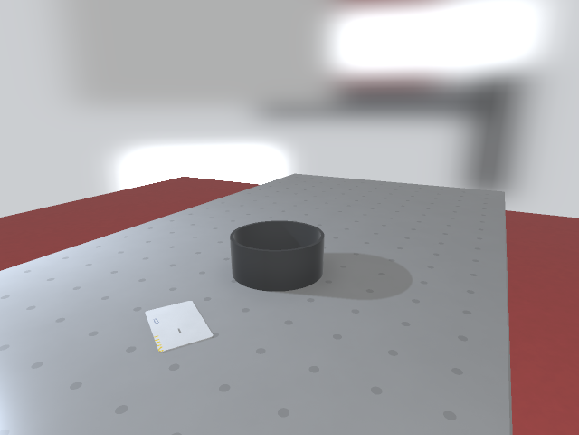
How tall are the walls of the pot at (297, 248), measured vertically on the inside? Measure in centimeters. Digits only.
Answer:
5.2
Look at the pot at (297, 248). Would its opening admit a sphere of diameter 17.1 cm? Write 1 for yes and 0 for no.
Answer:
0
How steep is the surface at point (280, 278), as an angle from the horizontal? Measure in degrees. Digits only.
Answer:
89
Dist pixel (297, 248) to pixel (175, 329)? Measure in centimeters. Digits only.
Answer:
16.9
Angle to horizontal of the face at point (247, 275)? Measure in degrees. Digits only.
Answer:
89
